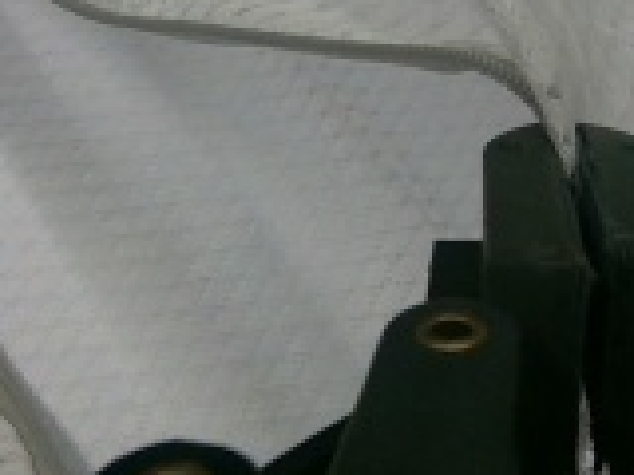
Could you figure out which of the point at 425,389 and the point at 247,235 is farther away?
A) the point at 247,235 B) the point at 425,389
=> A) the point at 247,235
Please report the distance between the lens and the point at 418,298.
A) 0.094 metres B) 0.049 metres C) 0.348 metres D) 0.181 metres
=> D) 0.181 metres
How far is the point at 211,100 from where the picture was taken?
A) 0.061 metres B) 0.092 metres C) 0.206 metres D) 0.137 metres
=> C) 0.206 metres
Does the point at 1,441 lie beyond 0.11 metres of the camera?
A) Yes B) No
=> A) Yes
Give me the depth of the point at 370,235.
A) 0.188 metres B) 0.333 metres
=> A) 0.188 metres
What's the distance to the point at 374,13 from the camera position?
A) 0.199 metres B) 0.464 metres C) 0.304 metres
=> A) 0.199 metres
